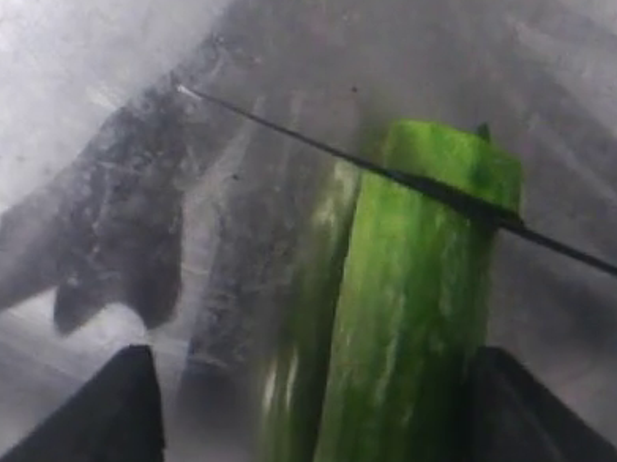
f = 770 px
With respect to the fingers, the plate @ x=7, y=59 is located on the left.
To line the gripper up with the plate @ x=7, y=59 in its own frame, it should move 0.047 m left and 0.050 m up.
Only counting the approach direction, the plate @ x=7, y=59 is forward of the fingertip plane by 0.017 m.
